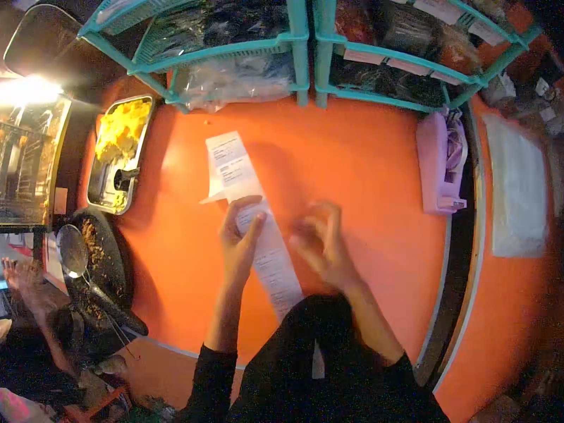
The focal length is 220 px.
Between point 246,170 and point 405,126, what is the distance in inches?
13.68

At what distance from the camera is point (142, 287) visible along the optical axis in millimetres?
424

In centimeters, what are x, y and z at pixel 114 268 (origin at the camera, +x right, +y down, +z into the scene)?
(-41.5, 14.1, 40.4)

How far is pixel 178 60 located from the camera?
0.859ft

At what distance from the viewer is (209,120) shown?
0.429m

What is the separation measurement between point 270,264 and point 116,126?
51.5 cm

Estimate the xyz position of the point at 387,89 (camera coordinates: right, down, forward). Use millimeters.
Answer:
(221, -250, 356)

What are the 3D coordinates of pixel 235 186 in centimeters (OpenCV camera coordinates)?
(-8.0, -4.3, 36.3)

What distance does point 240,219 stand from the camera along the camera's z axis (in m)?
0.349

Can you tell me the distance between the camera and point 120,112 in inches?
16.41

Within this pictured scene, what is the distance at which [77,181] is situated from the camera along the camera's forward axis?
0.428 m

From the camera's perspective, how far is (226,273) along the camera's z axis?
1.023ft

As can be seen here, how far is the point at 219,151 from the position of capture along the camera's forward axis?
1.205 ft

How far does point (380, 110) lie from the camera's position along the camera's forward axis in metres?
0.388
